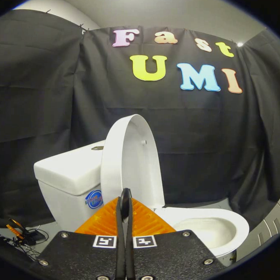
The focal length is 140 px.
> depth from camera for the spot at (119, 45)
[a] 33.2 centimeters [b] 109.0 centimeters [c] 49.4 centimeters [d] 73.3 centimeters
b
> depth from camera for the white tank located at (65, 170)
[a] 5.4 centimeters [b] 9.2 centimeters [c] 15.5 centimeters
c
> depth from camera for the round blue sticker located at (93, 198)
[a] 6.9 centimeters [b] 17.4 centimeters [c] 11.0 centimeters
b
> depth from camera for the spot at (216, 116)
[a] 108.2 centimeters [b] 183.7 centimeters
a
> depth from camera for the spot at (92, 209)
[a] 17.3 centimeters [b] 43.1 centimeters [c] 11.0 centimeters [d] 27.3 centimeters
a
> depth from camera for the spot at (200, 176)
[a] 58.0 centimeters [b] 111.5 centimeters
b
